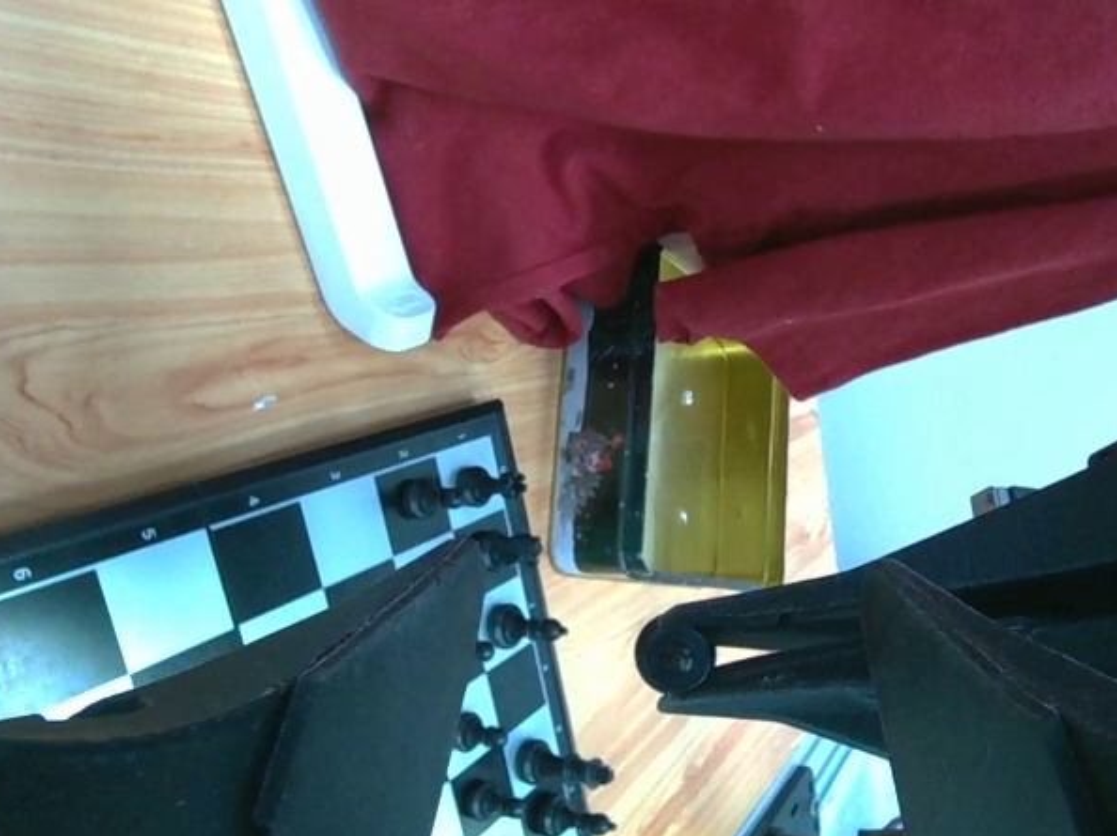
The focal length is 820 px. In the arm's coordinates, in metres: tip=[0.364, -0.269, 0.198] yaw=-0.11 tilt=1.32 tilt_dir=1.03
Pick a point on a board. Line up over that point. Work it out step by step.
Board: pixel (89, 605)
Where the gripper would land: (181, 574)
Gap right in the picture ≈ -0.023 m
Gap up in the picture ≈ -0.011 m
Picture right, in the arm's axes = (cos(yaw), sin(yaw)) = (cos(-0.11), sin(-0.11)) = (0.994, -0.110)
Picture up, in the arm's axes = (-sin(yaw), cos(yaw)) = (0.110, 0.994)
Move = gap right × picture right + gap up × picture up = -0.023 × (0.994, -0.110) + (-0.011) × (0.110, 0.994) = (-0.024, -0.008) m
New position = tip + move = (0.364, -0.269) + (-0.024, -0.008) = (0.340, -0.277) m
Length of the move = √((-0.024)² + (-0.008)²) = 0.025 m
Already lined up (within 0.02 m)? 0.025 ≥ 0.02, so no
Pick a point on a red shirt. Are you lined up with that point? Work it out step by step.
Red shirt: pixel (946, 168)
Where the gripper would land: (181, 574)
Gap right in the picture ≈ 0.157 m
Gap up in the picture ≈ 0.156 m
Picture right, in the arm's axes = (cos(yaw), sin(yaw)) = (cos(-0.11), sin(-0.11)) = (0.994, -0.110)
Picture up, in the arm's axes = (-sin(yaw), cos(yaw)) = (0.110, 0.994)
Move = gap right × picture right + gap up × picture up = 0.157 × (0.994, -0.110) + 0.156 × (0.110, 0.994) = (0.173, 0.138) m
New position = tip + move = (0.364, -0.269) + (0.173, 0.138) = (0.537, -0.131) m
Length of the move = √(0.173² + 0.138²) = 0.221 m
Lined up (within 0.02 m)? 0.221 ≥ 0.02, so no
